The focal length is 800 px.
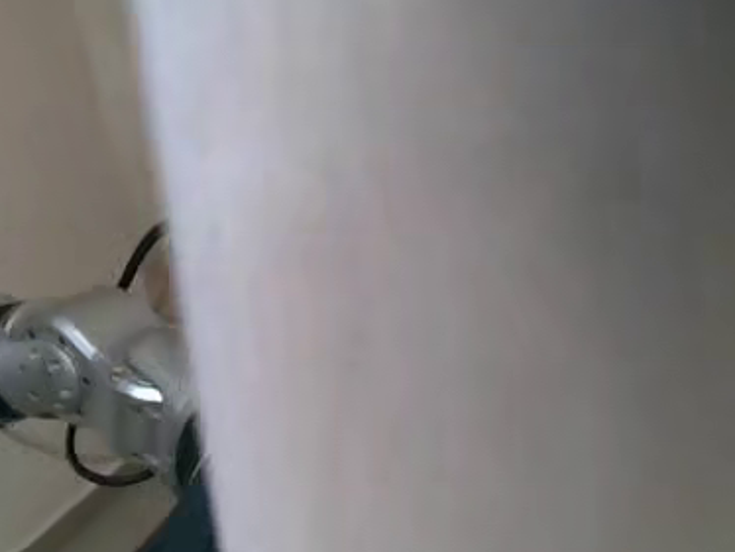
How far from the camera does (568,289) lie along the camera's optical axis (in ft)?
0.154

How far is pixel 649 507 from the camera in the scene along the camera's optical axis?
50 millimetres

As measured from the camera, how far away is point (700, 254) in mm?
45

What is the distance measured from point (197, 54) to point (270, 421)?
2.5cm

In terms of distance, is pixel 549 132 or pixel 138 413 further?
pixel 138 413

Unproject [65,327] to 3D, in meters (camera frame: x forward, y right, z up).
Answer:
(0.340, -0.128, -0.022)

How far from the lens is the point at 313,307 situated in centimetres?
5.2

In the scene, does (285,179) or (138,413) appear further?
(138,413)

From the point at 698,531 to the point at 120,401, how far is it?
306 mm

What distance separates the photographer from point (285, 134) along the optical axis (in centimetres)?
4.9

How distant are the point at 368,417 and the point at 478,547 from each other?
12 millimetres

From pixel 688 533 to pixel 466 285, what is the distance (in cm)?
2.3

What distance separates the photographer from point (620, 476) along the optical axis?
50 millimetres

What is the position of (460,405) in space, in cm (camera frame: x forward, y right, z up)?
(5.0, 0.6, -0.8)

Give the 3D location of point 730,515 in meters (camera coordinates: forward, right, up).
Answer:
(0.051, 0.024, -0.016)

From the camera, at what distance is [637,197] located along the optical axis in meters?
0.045

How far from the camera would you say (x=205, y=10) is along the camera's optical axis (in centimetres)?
5.0

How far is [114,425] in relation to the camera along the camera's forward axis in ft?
1.097

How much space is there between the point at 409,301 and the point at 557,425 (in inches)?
0.48

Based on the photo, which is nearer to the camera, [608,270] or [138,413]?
[608,270]
